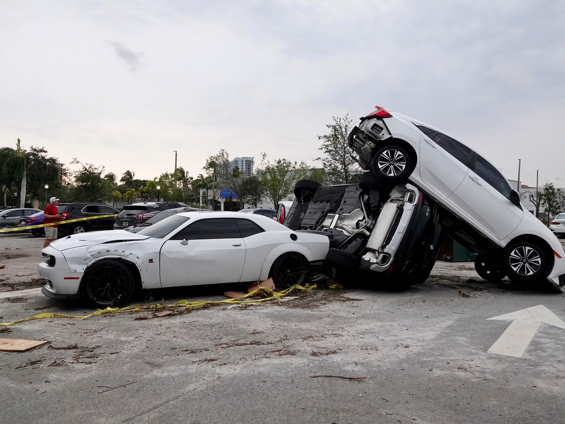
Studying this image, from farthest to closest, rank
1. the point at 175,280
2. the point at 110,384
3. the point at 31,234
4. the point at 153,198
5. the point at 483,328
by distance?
the point at 153,198, the point at 31,234, the point at 175,280, the point at 483,328, the point at 110,384

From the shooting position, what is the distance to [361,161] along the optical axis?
9.07 metres

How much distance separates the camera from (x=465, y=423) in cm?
302

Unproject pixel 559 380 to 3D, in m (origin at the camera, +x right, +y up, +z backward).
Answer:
(2.31, -1.41, -3.78)

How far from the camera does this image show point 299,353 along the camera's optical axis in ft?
14.4

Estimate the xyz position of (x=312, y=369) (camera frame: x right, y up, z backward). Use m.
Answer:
(0.26, -1.38, -3.96)

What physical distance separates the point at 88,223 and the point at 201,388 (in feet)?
58.0

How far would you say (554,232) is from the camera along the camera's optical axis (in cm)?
2289

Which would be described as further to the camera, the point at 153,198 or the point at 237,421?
the point at 153,198

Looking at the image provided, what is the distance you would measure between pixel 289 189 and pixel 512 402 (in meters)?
44.4

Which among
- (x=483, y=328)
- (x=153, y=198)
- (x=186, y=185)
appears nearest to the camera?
(x=483, y=328)

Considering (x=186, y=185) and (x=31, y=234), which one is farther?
(x=186, y=185)

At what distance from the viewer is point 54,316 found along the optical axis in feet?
18.5

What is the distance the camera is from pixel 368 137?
8125 mm

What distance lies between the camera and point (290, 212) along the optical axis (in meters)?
10.4

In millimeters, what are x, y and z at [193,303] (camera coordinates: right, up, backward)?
(-1260, -1293, -6414)

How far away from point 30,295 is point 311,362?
5.12 m

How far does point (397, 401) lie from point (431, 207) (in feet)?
16.2

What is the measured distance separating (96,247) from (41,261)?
11.6ft

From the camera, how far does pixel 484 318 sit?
5.99m

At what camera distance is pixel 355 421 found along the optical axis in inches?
119

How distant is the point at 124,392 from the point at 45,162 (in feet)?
169
